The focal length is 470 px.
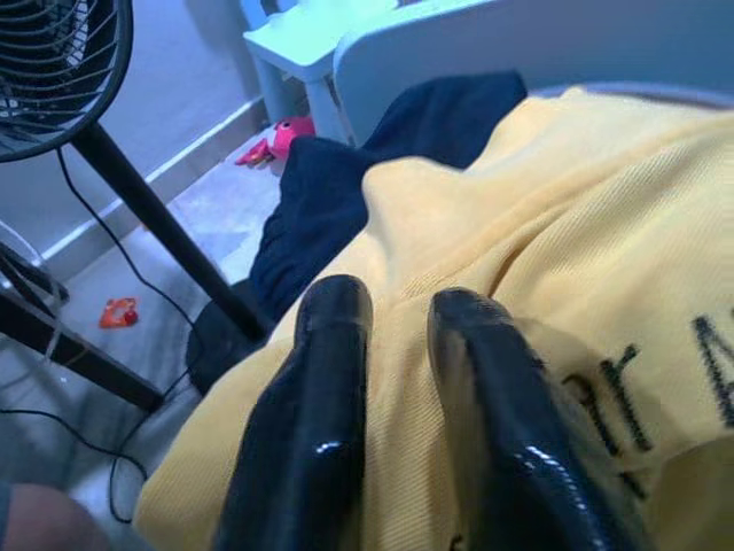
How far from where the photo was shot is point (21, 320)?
2.146ft

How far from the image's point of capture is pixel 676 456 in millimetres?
88

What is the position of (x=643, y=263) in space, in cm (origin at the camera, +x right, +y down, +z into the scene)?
(6.0, -0.3, 10.0)

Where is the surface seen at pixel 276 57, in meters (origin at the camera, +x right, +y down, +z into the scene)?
(-0.205, -0.497, 1.061)

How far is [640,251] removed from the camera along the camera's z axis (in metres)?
0.102

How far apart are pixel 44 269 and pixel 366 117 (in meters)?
1.074

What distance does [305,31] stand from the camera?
3.530 feet

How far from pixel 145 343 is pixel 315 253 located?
928 millimetres

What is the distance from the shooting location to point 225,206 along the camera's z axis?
4.014 ft

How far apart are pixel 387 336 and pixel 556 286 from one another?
0.139ft

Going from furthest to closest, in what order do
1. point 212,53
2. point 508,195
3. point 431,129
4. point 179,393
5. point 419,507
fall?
point 212,53
point 179,393
point 431,129
point 508,195
point 419,507

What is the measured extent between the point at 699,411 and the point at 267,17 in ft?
4.260

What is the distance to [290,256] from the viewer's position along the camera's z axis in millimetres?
232

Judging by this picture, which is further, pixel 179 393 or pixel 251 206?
pixel 251 206

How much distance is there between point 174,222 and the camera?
0.688 m

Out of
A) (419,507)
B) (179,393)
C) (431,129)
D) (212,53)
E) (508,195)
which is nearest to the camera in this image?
(419,507)

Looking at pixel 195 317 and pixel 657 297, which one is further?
pixel 195 317

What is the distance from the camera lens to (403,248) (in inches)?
5.66

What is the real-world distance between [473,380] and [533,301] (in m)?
0.051

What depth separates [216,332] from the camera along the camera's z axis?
965mm

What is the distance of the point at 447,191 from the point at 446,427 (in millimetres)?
95

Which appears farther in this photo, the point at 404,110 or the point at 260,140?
the point at 260,140

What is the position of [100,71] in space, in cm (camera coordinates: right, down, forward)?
(-23.2, -17.8, 40.5)
